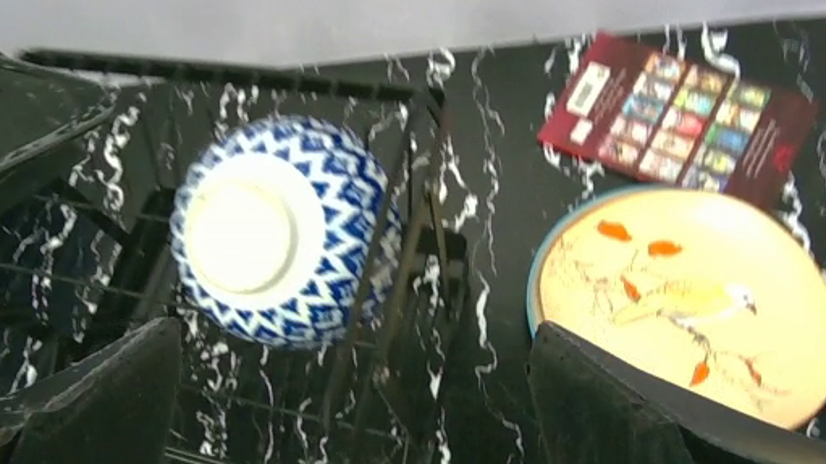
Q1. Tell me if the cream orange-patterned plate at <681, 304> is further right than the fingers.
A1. yes

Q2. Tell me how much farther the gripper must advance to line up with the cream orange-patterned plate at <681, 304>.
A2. 19.3 cm along the approach axis.

